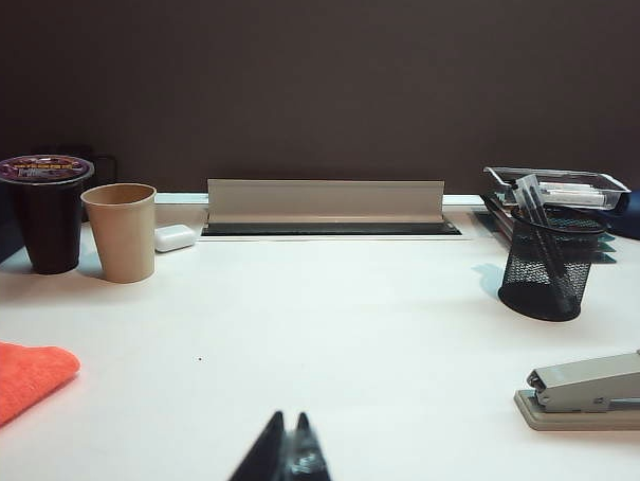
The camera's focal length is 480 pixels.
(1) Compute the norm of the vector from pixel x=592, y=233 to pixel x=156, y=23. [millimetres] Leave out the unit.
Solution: 597
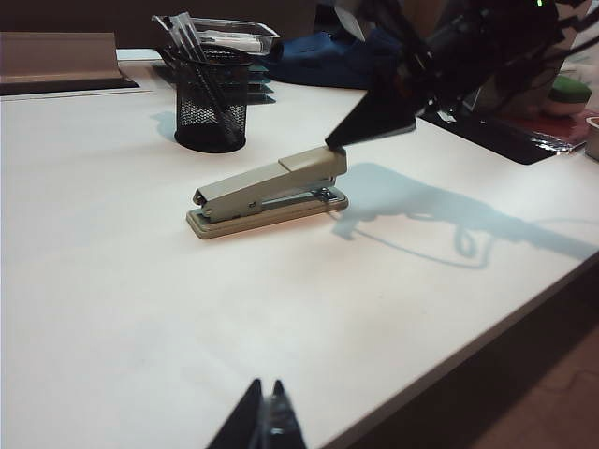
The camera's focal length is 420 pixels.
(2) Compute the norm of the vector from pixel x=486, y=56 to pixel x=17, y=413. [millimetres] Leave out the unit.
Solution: 378
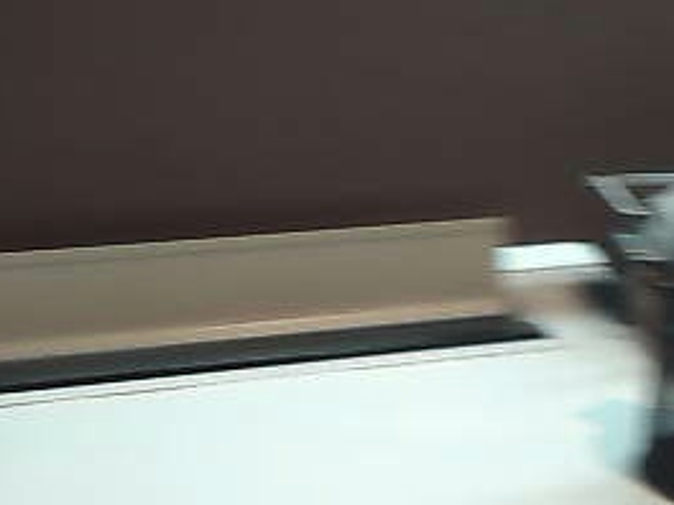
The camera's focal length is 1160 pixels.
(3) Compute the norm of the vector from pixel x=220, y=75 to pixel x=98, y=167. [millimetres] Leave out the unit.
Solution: 96
